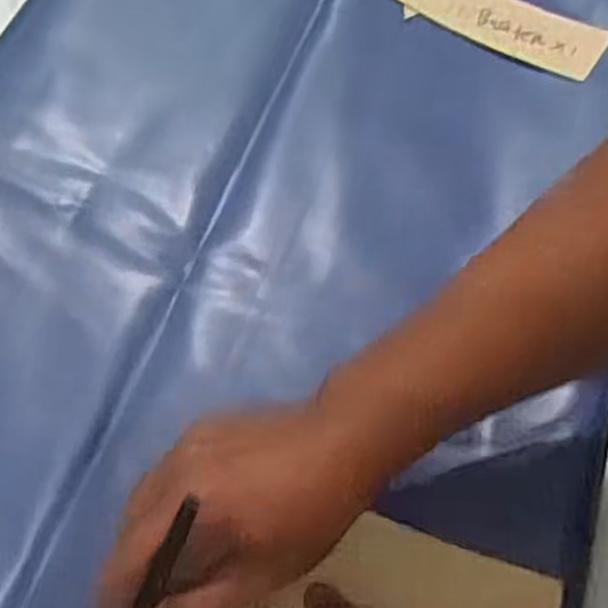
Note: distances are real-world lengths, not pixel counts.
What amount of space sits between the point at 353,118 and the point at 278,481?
1.011ft

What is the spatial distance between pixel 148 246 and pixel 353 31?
241mm

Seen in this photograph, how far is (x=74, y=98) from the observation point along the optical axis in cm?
52.1

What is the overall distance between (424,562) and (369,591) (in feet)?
0.11

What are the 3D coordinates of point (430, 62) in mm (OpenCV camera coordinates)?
(93, -179, 599)

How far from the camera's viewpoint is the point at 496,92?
59.0 cm

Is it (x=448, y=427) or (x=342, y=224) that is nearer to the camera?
(x=448, y=427)

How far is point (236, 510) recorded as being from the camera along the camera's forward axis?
1.130ft

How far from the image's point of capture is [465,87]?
0.59 metres

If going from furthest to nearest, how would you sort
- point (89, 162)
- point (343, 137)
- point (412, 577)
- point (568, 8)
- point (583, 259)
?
point (568, 8) → point (343, 137) → point (89, 162) → point (412, 577) → point (583, 259)

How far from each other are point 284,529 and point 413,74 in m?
0.37

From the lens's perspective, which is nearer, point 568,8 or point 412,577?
point 412,577

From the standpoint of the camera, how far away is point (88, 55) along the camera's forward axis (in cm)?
53.5

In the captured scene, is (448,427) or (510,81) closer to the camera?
(448,427)

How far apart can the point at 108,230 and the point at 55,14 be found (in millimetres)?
172

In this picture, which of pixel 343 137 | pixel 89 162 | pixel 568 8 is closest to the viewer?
pixel 89 162

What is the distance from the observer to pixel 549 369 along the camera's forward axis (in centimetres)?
35.4

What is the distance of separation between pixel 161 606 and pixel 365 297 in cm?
24.7

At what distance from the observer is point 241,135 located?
1.801ft

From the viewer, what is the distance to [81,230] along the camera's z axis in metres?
0.49

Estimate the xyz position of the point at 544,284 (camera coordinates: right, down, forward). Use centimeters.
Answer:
(9.7, -0.8, 33.8)

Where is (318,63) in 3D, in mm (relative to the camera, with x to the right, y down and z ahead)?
(11, -177, 586)

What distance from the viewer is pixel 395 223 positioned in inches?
21.53
